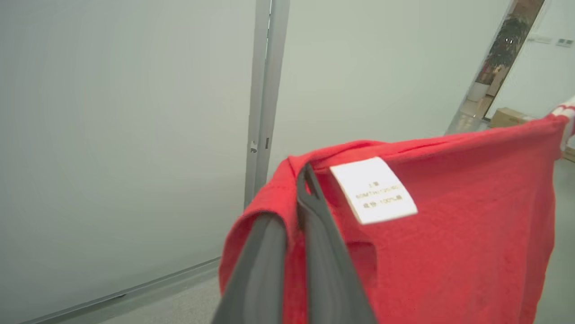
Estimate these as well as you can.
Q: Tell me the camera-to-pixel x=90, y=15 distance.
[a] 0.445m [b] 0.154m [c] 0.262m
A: c
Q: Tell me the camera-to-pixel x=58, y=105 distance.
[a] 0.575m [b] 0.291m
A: b
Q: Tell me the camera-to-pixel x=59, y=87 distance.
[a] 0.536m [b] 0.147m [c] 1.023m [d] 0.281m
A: d
